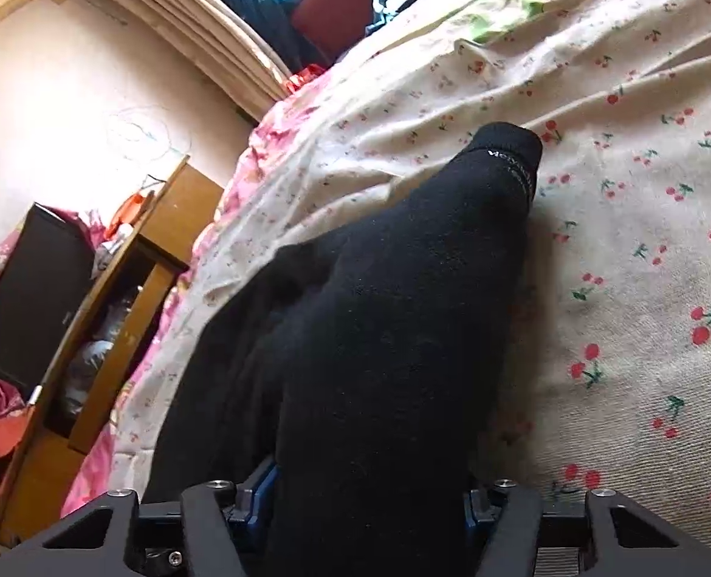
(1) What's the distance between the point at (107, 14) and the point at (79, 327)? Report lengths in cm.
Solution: My estimate is 187.4 centimetres.
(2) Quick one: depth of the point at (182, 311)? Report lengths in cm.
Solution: Its depth is about 63.5 centimetres.
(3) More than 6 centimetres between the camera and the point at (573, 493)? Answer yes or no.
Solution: Yes.
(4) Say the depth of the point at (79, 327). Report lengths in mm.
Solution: 1131 millimetres, roughly.
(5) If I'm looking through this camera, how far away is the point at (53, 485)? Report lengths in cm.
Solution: Somewhere near 93.4 centimetres.
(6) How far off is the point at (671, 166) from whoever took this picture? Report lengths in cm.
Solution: I'd estimate 15.6 centimetres.
